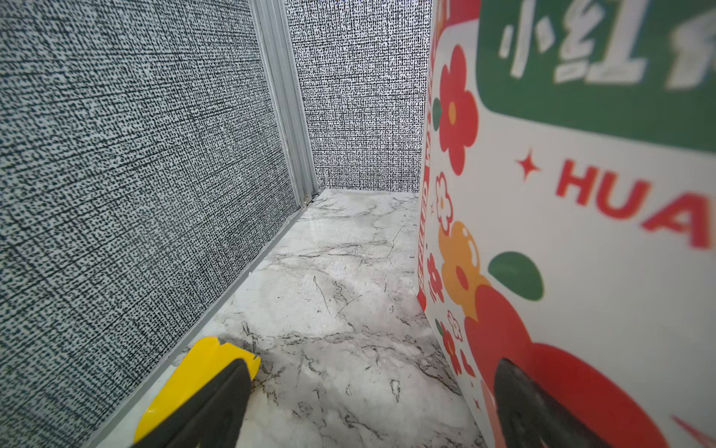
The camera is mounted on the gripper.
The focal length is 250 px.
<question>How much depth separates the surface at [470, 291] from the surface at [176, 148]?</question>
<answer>about 16.5 centimeters</answer>
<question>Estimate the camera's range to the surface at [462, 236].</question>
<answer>about 13.1 centimeters</answer>
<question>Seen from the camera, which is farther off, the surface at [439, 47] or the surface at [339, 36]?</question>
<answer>the surface at [339, 36]</answer>
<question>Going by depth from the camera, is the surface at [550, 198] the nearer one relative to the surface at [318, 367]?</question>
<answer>yes</answer>
